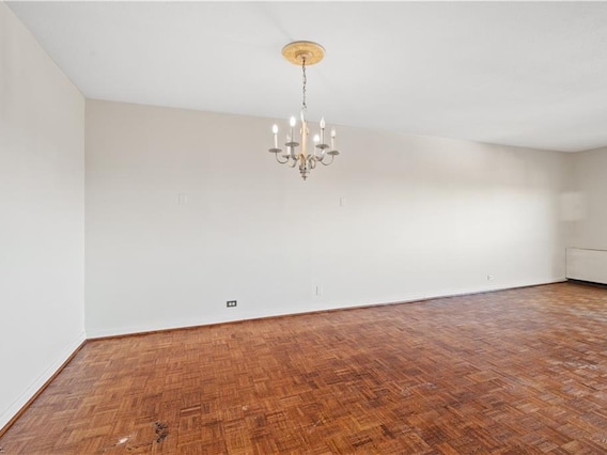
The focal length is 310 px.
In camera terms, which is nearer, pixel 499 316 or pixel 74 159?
pixel 74 159

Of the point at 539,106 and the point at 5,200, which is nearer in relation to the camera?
the point at 5,200

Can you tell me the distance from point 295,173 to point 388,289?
2269 millimetres

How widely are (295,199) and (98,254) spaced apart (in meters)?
2.37

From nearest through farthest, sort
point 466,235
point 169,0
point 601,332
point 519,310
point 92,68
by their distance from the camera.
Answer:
point 169,0
point 92,68
point 601,332
point 519,310
point 466,235

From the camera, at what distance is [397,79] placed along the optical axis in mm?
2910

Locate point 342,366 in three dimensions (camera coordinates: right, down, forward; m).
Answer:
(0.35, 1.23, 2.68)

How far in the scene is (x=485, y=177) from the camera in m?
5.33

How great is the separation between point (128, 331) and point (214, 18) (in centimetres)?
325

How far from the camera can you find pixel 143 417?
202 centimetres

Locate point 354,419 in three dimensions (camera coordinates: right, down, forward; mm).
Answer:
(328, 1232, 1958)

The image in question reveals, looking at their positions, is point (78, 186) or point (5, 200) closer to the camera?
point (5, 200)

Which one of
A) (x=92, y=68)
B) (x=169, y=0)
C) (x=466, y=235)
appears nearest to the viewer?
(x=169, y=0)

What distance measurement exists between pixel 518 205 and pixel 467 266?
166 cm

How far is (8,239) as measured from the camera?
1.97 metres

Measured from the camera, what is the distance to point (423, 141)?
4.89 metres

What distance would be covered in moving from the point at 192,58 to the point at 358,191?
9.01 ft

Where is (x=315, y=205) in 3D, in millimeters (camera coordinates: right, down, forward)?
(175, -306, 4255)

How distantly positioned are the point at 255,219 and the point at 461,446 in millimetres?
3039

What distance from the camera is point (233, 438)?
180 centimetres

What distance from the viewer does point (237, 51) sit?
242 cm

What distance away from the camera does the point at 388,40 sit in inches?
88.2

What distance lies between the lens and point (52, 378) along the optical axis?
2528 mm
